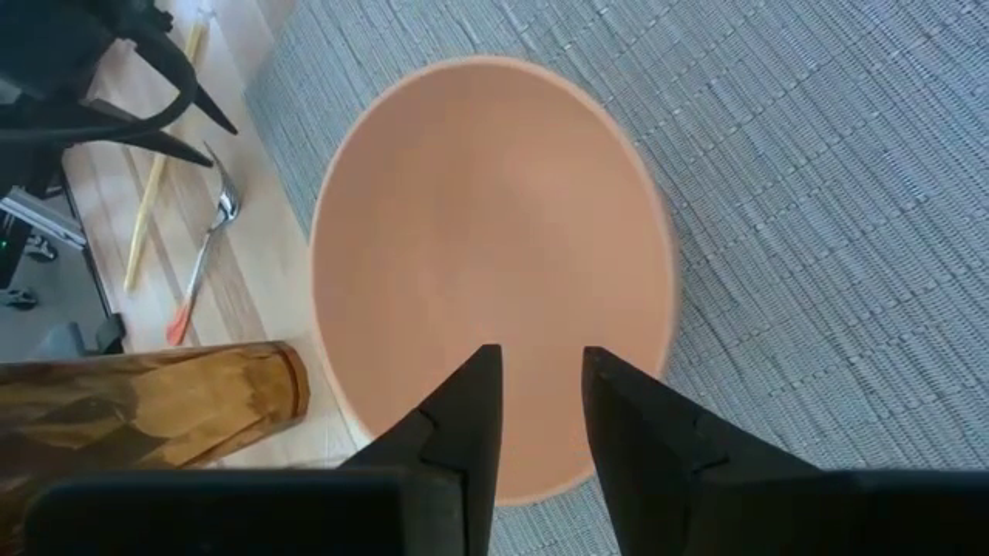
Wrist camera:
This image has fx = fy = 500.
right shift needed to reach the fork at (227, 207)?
no
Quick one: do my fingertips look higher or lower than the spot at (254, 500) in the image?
higher
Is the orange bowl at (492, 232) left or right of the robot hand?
left
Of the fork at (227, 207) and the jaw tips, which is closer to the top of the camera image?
the fork at (227, 207)
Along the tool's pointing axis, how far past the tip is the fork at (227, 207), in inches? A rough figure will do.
12 inches
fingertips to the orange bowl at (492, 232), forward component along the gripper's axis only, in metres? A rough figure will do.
0.13 metres
